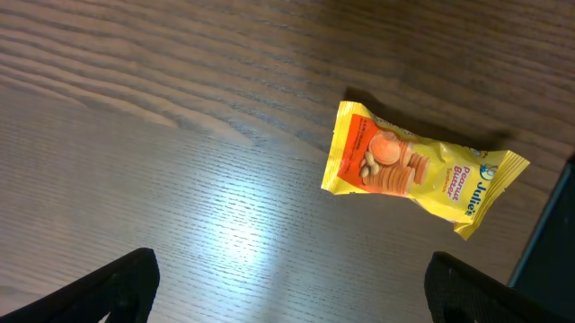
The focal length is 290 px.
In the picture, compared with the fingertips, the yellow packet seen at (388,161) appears higher.
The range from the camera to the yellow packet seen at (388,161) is 18.7 cm.
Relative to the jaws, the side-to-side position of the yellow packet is 6.4 cm to the right.
